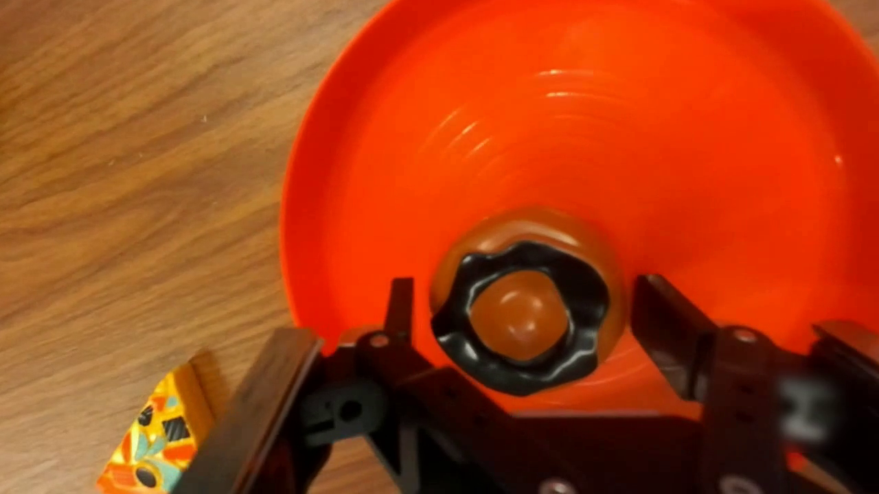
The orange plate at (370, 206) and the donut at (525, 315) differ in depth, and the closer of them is the donut.
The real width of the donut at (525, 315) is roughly 6 centimetres.
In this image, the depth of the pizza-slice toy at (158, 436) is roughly 21 centimetres.
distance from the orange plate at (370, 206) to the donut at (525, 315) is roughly 7 centimetres
